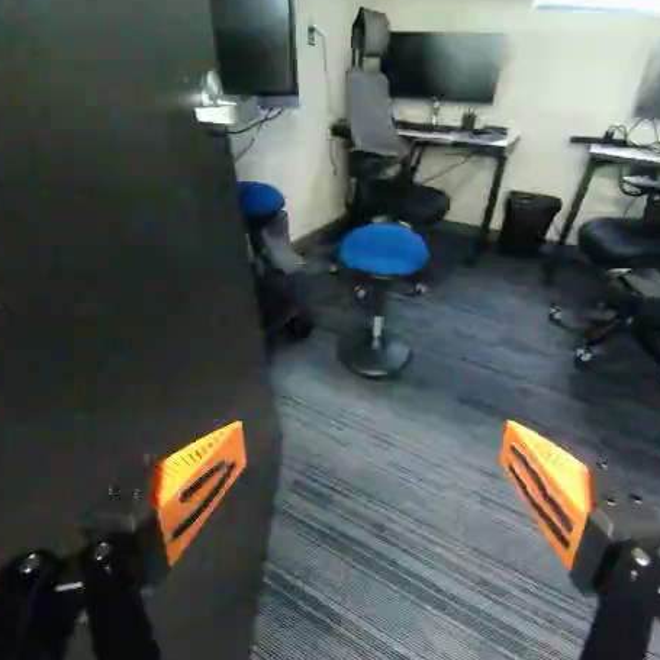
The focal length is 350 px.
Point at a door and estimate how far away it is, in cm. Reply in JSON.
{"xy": [79, 311], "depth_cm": 31.2}
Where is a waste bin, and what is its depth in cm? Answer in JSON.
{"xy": [530, 221], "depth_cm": 246.6}
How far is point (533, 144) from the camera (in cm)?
239.4
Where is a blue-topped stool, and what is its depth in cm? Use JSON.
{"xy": [382, 250], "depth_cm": 123.2}
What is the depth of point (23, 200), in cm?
25.3
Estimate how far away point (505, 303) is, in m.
2.060
